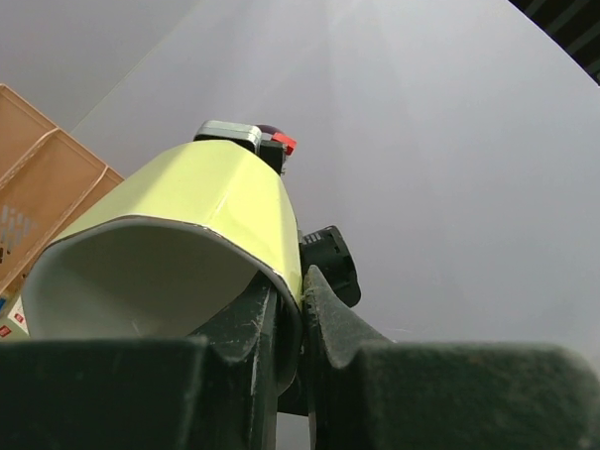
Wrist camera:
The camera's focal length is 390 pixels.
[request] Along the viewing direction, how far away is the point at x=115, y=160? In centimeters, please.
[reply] 77 centimeters, roughly.
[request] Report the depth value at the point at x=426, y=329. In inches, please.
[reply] Somewhere near 28 inches.
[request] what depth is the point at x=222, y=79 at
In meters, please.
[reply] The camera is 0.75 meters from the point at x=222, y=79.
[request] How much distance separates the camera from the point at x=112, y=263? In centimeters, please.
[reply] Close to 14 centimeters.
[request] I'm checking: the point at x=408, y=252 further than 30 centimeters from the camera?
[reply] Yes
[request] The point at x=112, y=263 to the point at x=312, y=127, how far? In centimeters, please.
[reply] approx 63 centimeters
